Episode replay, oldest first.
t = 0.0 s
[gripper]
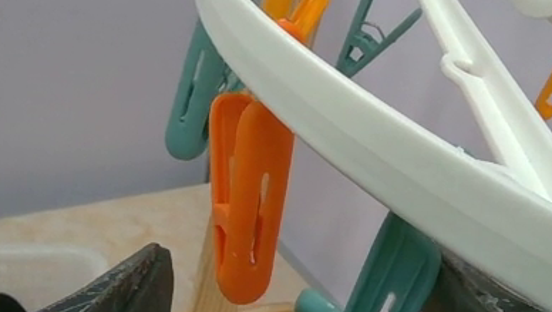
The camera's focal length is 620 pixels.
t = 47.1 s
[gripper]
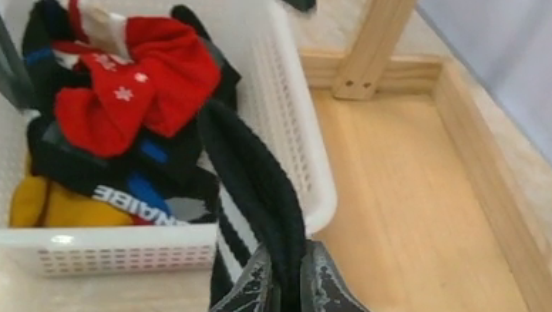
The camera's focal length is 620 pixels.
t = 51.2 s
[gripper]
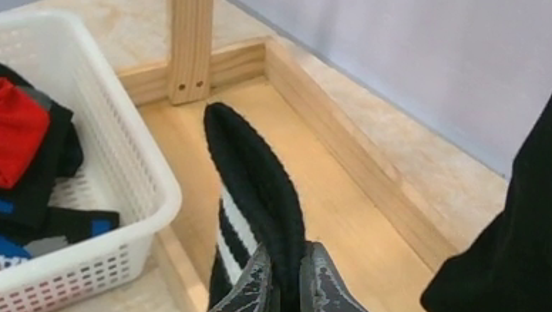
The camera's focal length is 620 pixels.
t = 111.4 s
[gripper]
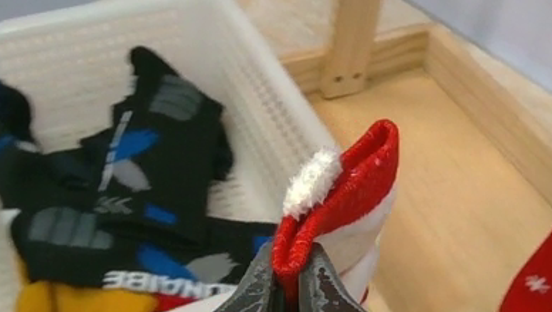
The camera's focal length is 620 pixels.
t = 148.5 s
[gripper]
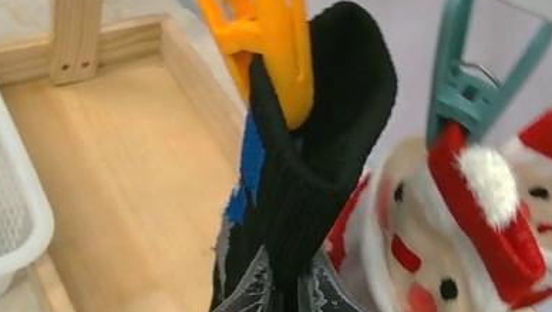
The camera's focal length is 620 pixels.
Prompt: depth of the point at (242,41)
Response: approx. 5.2 inches

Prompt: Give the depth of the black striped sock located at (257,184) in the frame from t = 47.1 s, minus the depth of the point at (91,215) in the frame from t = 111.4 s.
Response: -11.5 inches

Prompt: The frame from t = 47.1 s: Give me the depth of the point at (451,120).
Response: approx. 27.2 inches

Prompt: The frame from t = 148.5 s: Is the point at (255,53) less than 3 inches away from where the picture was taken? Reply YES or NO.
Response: NO

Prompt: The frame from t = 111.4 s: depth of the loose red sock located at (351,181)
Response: approx. 5.7 inches

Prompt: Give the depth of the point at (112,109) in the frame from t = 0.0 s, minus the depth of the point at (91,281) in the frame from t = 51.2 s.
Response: 14.8 inches

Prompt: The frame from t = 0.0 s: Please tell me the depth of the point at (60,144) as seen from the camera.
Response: approx. 34.0 inches

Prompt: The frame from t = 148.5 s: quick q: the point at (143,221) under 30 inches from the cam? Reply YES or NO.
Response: YES

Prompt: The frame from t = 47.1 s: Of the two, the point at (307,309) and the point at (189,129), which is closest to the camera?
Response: the point at (307,309)

